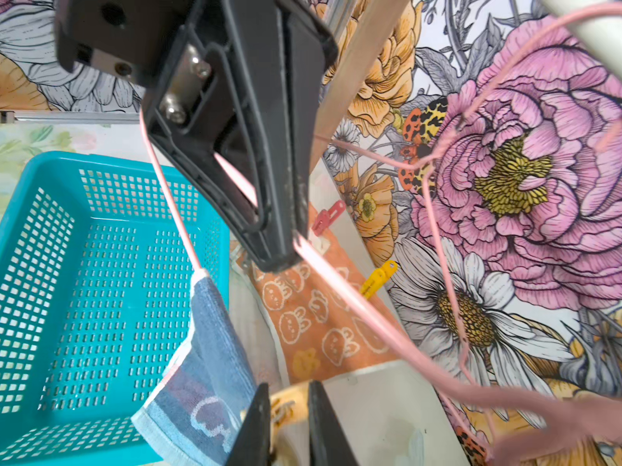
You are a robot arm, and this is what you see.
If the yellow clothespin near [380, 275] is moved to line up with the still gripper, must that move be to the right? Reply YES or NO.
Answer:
NO
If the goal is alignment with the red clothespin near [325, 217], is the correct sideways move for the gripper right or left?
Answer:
right
